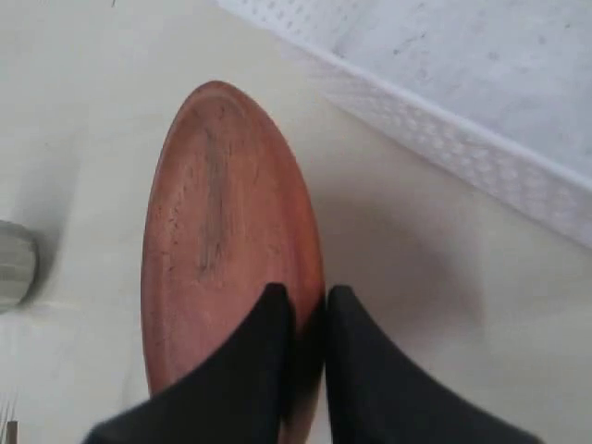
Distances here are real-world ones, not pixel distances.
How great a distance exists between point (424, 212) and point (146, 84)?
0.738 feet

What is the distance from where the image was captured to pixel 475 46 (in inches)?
8.93

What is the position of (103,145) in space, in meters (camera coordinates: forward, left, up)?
(0.335, 0.140, 0.043)

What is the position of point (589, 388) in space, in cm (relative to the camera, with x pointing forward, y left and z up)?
(16.9, -10.8, -6.8)

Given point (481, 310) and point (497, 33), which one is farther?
point (497, 33)

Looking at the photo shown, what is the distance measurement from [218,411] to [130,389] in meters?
0.230

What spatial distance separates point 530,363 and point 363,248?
0.274 feet

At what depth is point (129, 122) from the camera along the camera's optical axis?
330mm

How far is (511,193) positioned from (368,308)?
0.081 meters

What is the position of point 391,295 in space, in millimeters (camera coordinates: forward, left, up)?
(211, -45, -42)

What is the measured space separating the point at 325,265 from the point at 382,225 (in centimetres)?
3.6

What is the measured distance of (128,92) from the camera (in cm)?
34.1

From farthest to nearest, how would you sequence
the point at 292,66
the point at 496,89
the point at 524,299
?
the point at 292,66
the point at 496,89
the point at 524,299

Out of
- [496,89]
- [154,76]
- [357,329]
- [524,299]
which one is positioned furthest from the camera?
[154,76]

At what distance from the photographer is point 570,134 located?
0.196 m

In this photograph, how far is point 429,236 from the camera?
21.1 cm

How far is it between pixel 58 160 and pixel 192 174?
20.9cm

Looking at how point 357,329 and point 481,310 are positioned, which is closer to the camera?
point 357,329

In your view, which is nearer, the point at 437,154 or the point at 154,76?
the point at 437,154

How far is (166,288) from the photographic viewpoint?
20.6 centimetres

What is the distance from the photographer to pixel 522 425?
17.5 centimetres

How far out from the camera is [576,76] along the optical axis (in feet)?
0.660

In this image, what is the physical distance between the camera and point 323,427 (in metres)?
0.208
